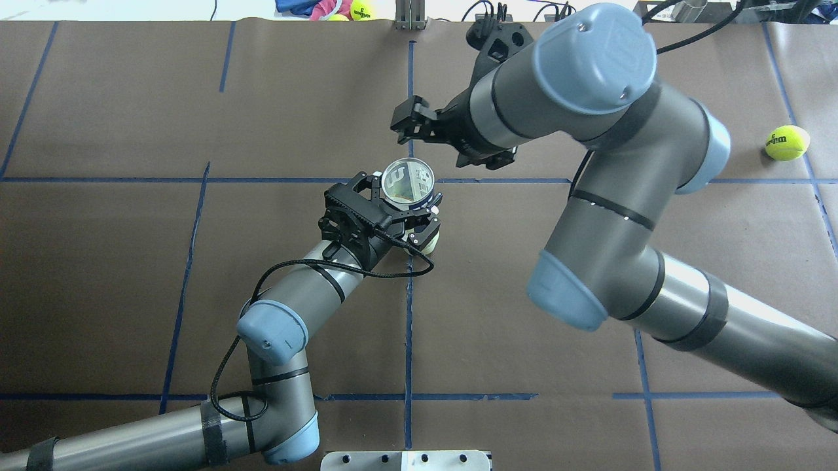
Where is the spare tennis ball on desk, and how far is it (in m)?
(359, 10), 1.123 m
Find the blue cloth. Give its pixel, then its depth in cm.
(302, 8), 117.1 cm
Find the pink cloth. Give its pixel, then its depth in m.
(324, 8), 1.160 m
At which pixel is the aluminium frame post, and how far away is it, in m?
(410, 14), 0.992 m
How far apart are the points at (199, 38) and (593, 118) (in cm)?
98.2
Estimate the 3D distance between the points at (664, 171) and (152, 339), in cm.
81.4
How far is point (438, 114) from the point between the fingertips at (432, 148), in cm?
10.7
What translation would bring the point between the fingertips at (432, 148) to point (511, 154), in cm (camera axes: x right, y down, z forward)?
9.2, 2.1, -7.4
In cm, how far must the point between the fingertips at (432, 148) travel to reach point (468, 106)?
16.4
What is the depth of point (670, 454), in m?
0.730
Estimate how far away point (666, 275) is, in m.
0.391
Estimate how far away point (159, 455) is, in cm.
52.3
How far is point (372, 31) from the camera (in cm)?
102.5
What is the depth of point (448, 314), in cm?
80.1
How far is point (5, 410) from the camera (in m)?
0.737
